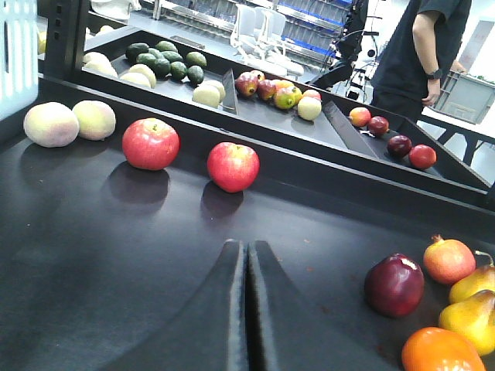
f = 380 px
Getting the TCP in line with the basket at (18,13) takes 245 mm left and 83 mm up.
